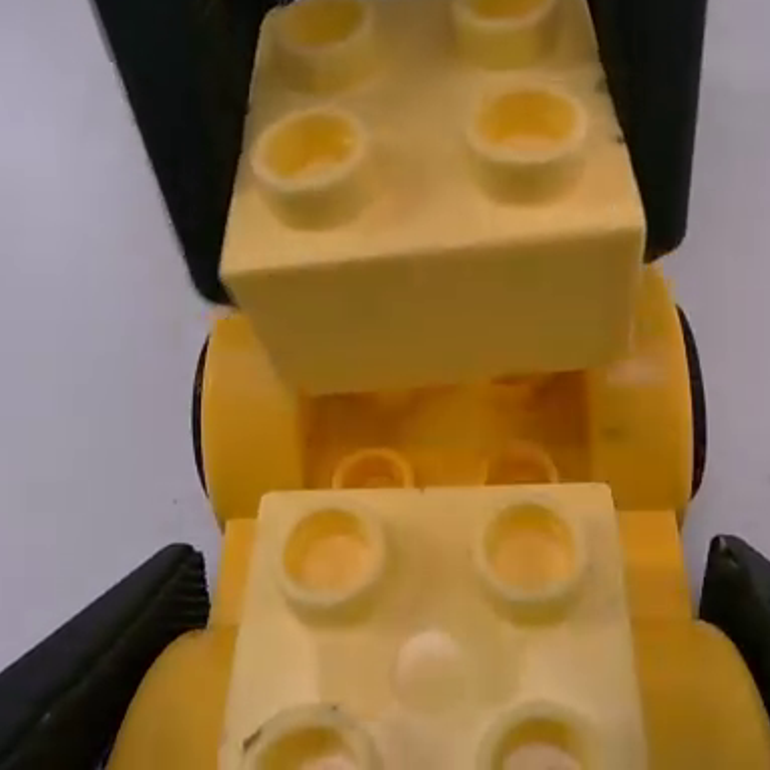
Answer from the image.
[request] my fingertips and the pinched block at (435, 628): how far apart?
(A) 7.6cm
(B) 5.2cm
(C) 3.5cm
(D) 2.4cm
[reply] C
